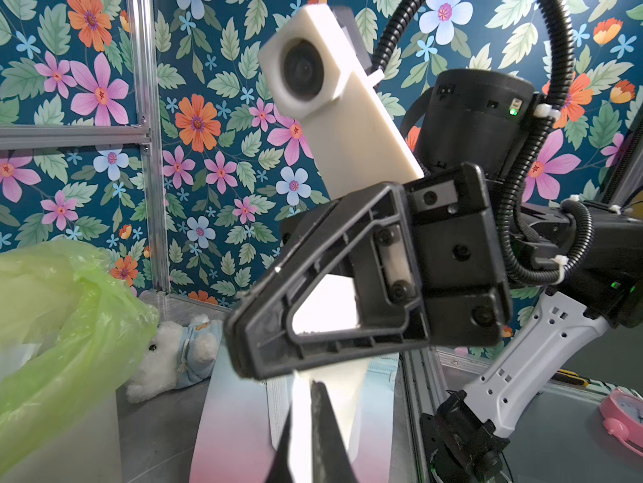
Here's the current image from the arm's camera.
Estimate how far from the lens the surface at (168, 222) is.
about 0.77 m
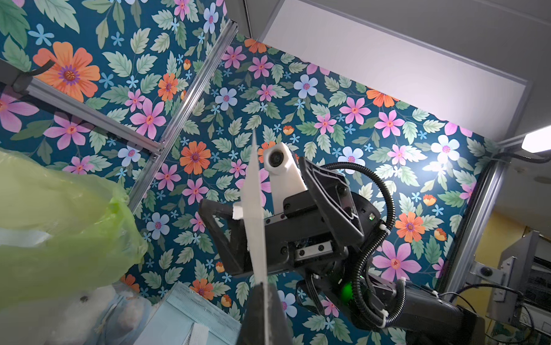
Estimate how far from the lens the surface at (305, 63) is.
about 0.82 m
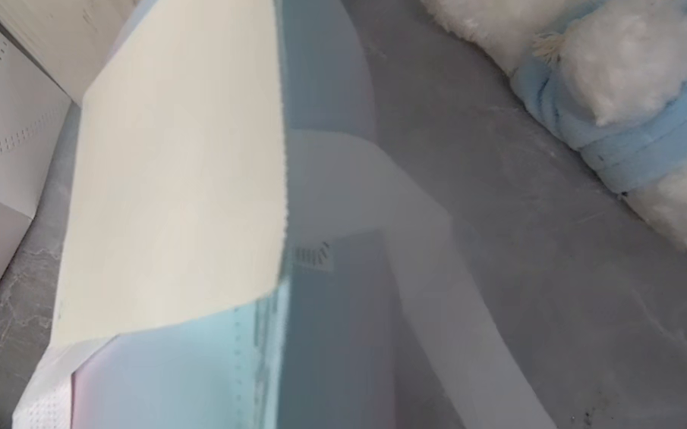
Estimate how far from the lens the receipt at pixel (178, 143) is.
about 0.10 m
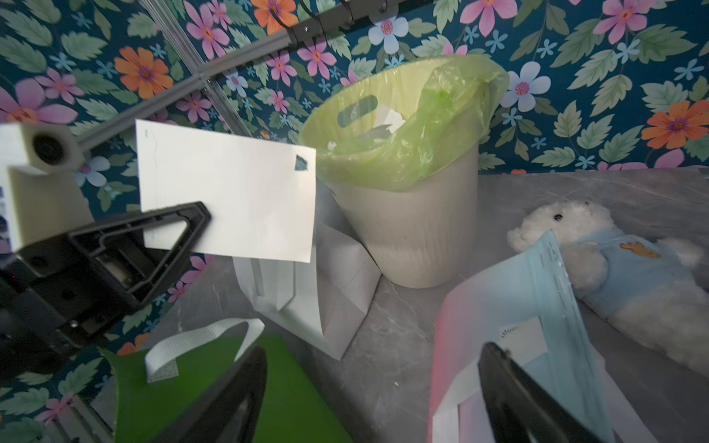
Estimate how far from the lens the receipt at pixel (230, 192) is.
about 0.18 m
